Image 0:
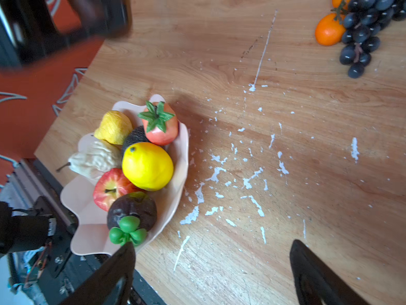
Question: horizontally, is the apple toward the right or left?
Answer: left

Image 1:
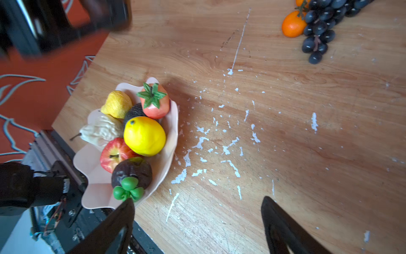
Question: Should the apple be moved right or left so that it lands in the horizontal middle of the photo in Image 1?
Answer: right

